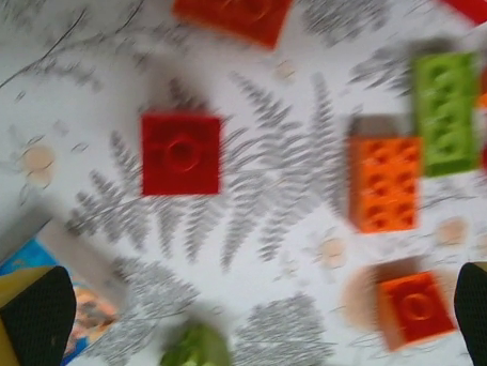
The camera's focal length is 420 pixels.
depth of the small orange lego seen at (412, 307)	0.219 metres.
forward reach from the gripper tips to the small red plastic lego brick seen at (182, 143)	0.077 metres.
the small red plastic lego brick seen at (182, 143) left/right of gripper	Left.
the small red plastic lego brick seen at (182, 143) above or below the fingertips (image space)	Above.
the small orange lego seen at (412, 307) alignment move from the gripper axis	Right: 0.081 metres, then down: 0.108 metres.
